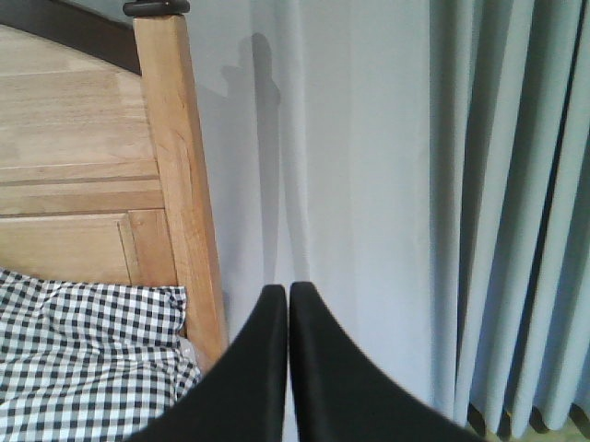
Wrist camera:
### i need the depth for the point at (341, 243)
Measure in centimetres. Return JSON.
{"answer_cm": 84.6}

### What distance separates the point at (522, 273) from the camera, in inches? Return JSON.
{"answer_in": 37.8}

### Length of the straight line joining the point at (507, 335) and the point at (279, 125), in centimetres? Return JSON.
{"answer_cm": 69.2}

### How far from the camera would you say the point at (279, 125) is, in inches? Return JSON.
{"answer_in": 31.7}

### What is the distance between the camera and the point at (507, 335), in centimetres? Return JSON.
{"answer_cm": 102.0}

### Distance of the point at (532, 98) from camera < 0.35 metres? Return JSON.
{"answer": false}

